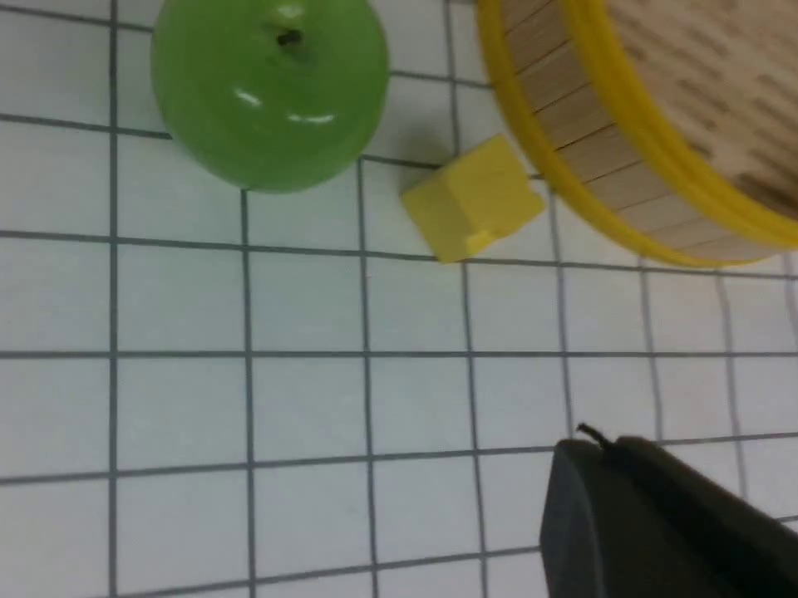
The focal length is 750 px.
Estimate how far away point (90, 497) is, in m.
0.253
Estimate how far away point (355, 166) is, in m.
0.305
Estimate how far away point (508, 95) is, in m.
0.328
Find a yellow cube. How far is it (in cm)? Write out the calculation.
Pixel: (473, 204)
Edges: (423, 234), (525, 171)
Size in pixels = sqrt((525 - 423)^2 + (234 - 171)^2) = 120 px
Actual size: about 4.6 cm
Distance = focal length * actual size / size in pixels = 750 * 4.6 / 120 = 28.7 cm
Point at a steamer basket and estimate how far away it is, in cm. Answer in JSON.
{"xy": [709, 85], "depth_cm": 34.1}
